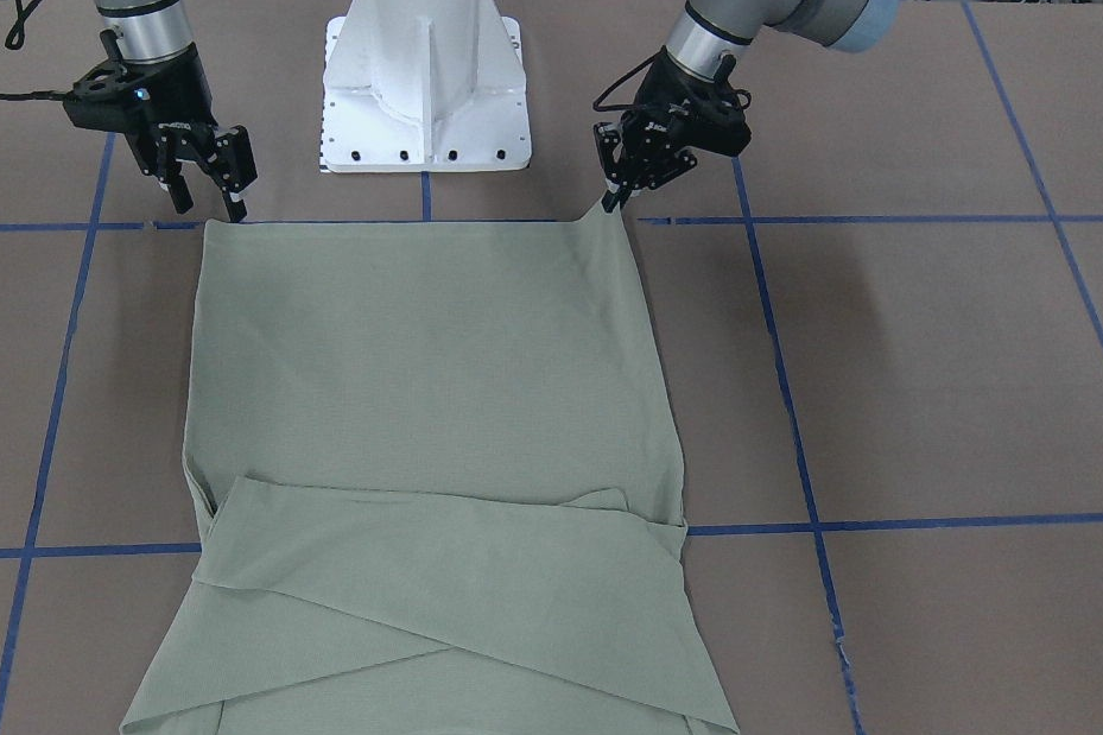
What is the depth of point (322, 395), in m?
0.889
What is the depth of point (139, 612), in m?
0.789
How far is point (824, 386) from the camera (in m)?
0.929
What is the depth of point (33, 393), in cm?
88.1
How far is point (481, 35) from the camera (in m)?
0.991
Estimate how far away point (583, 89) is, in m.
1.109
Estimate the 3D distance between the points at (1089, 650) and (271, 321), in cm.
91.4
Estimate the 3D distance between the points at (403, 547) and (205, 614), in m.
0.196
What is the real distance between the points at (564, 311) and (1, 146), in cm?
72.7
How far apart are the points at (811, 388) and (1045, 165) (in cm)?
50.2
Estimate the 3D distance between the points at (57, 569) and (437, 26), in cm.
70.5
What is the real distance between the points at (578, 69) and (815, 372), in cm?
52.9
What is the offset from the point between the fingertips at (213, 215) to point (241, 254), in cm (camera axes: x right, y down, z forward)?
1.6, 3.2, 5.1
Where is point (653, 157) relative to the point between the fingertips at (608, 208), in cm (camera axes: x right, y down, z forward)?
3.9, -3.7, -6.7
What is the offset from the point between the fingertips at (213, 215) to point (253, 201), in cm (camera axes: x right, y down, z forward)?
1.8, -4.2, 9.4
